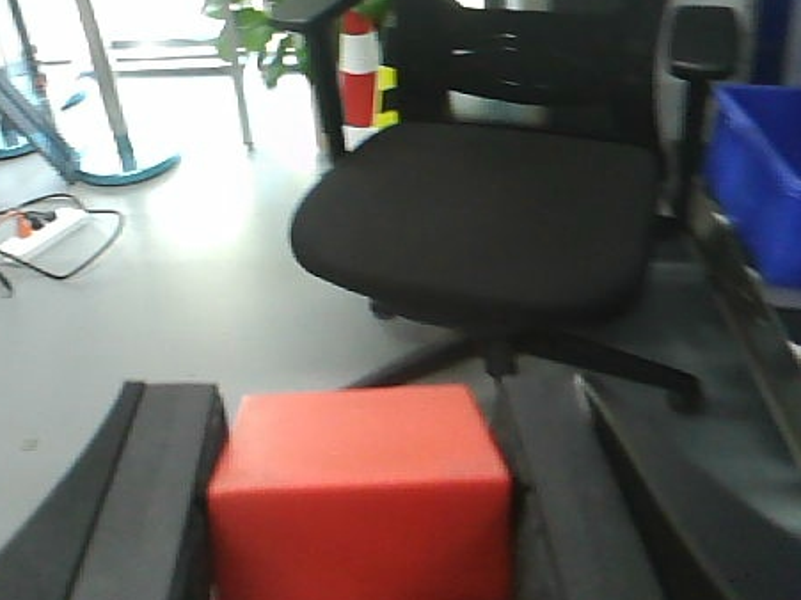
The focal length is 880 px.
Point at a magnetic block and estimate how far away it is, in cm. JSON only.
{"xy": [359, 503], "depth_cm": 8.9}
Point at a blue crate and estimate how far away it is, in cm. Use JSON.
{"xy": [769, 173], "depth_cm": 118.0}
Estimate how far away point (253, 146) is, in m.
2.462
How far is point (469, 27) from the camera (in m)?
1.415
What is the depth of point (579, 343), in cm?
144.5
